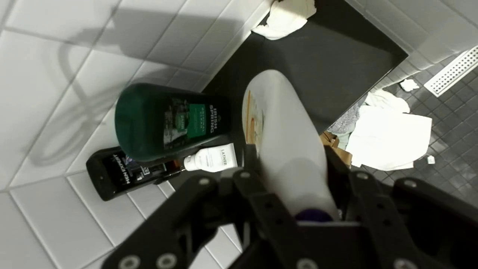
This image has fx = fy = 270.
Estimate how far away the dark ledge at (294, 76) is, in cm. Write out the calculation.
True size ≈ 19.4 cm
Endpoints: (257, 34), (335, 121)
Apparent size = √((335 - 257)² + (121 - 34)²) = 117 px
Depth = focal length · true size / apparent size = 270 · 19.4 / 117 = 44.8 cm
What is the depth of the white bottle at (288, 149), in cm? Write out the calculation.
True size ≈ 3.7 cm
Endpoints: (260, 162), (319, 137)
Apparent size = √((319 - 260)² + (162 - 137)²) = 64 px
Depth = focal length · true size / apparent size = 270 · 3.7 / 64 = 15.6 cm
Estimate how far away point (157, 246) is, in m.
0.083
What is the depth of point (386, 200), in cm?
10.0
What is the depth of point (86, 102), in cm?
32.5
